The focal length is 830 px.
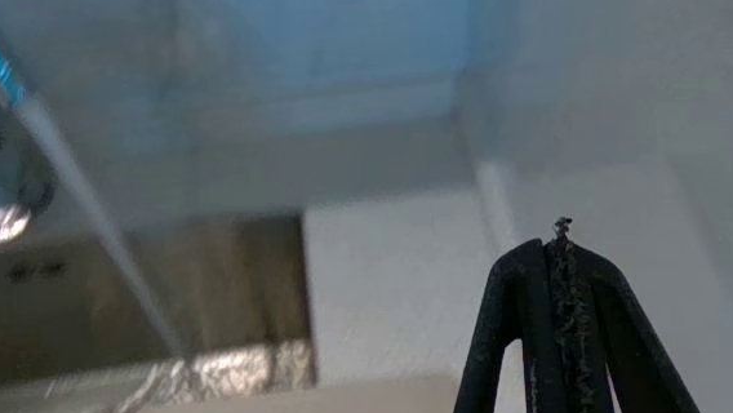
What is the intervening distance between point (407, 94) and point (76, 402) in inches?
19.67

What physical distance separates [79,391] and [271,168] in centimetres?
33.6

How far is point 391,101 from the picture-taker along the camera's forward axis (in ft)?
3.038

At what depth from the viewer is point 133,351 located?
950 millimetres

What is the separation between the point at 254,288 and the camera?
0.902m

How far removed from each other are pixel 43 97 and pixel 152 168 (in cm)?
12.4

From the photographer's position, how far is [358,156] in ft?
3.005

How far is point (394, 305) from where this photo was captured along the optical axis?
0.783m

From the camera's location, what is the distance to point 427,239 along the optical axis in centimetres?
83.2

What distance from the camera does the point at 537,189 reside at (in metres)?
0.695

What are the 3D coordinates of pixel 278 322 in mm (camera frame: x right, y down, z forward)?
(-93, 125, 906)

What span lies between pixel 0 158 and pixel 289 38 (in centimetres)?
29.8

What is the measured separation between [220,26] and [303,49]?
0.274ft

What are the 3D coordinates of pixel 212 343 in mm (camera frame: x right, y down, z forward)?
(-167, 153, 932)

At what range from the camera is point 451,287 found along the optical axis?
0.789 m

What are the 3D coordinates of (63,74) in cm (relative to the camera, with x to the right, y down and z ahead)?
(-29.6, -12.8, 88.7)

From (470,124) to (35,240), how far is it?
452mm

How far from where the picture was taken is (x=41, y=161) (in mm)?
915
